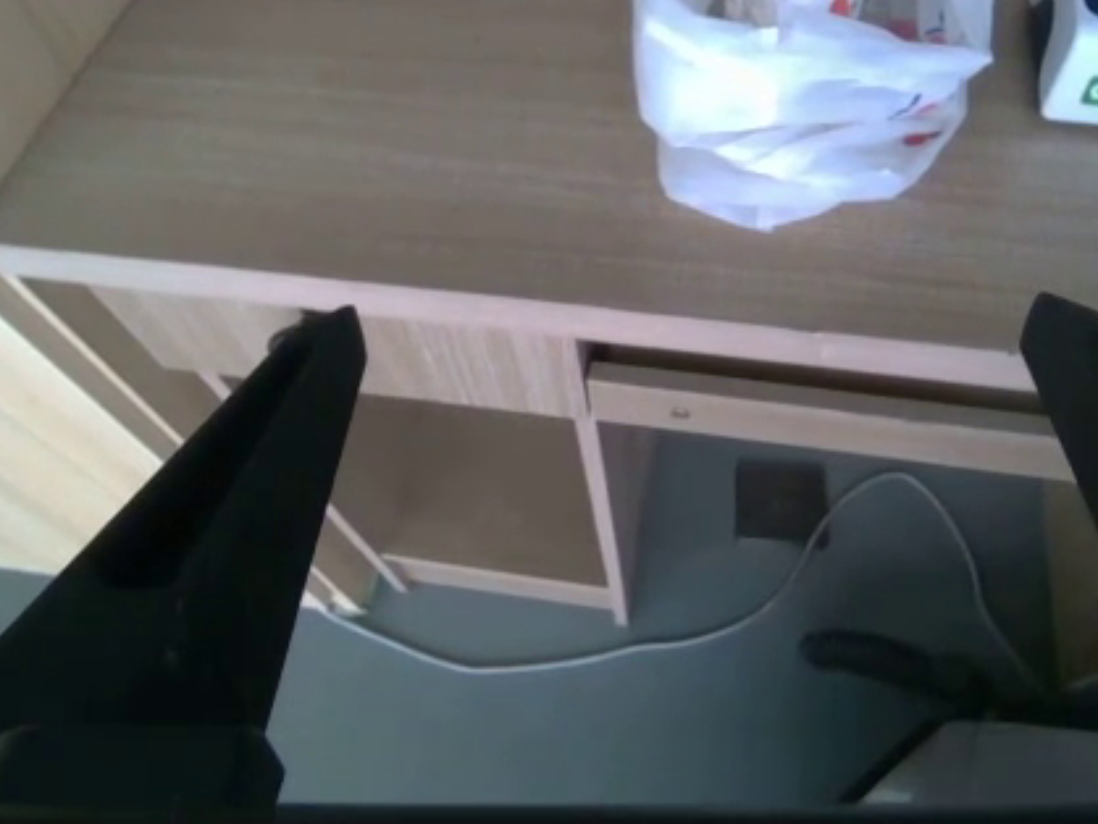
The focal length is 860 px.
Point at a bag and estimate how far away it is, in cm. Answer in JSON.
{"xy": [805, 111], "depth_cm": 37.5}
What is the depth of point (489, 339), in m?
0.469
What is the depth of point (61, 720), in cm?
7.1
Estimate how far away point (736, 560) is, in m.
1.044
